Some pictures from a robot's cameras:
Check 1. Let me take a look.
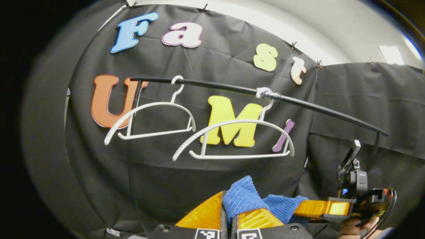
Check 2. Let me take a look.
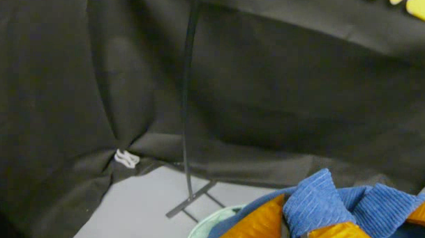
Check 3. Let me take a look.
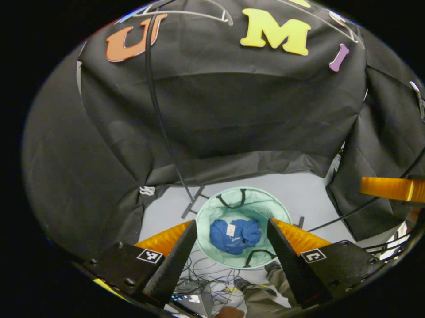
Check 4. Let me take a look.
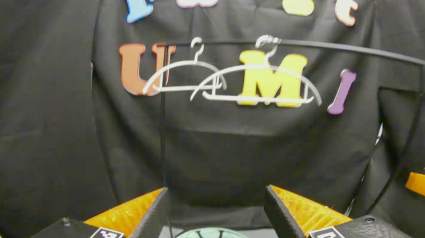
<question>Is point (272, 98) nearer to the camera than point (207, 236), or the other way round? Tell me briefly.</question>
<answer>Going with point (207, 236).</answer>
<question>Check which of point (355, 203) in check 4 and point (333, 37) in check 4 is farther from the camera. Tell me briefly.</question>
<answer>Point (355, 203) in check 4 is the farther one.</answer>
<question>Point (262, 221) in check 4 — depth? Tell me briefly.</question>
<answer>122.2 cm from the camera.</answer>
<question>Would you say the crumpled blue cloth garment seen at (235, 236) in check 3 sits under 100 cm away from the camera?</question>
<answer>Yes.</answer>
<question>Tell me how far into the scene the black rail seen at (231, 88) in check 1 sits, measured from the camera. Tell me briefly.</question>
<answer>Roughly 31.9 cm.</answer>
